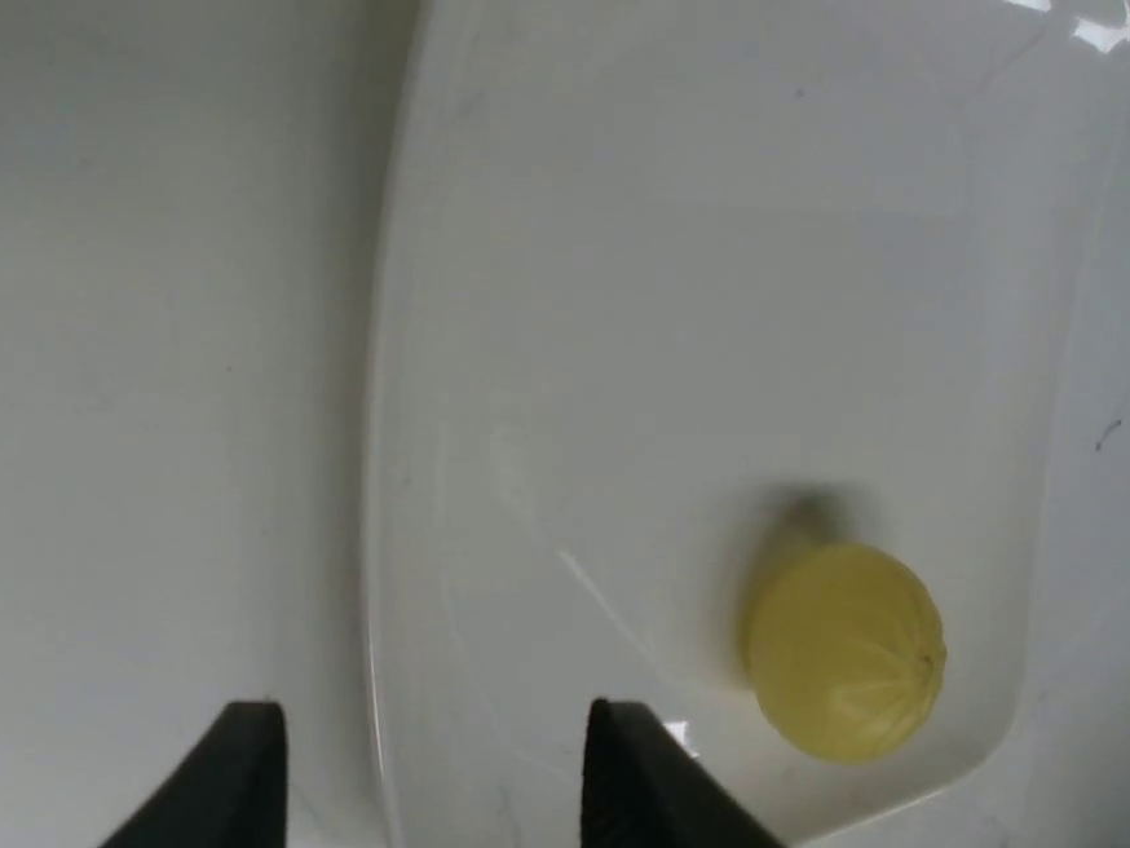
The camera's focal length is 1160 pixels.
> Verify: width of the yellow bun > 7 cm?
no
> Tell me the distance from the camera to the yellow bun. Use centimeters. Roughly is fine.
28
